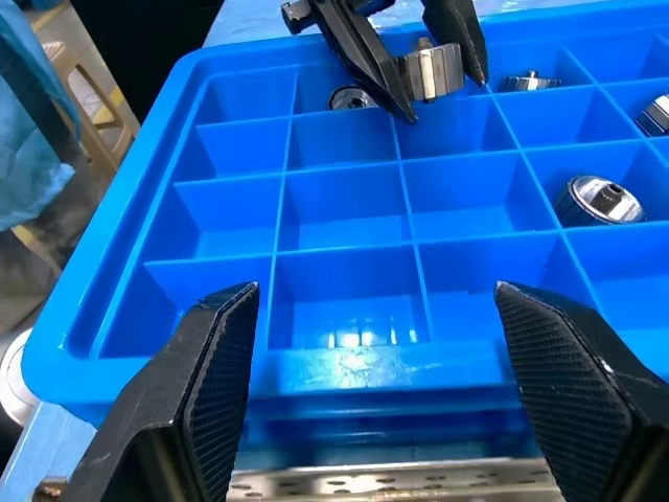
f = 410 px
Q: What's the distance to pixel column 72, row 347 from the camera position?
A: Approximately 0.125 meters.
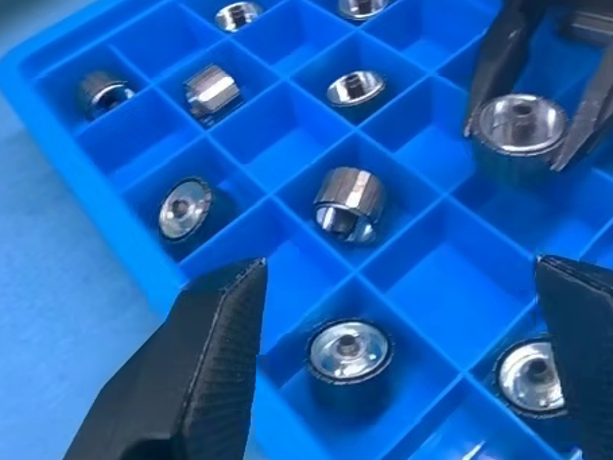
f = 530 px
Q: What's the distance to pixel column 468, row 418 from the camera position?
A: Approximately 0.194 meters.
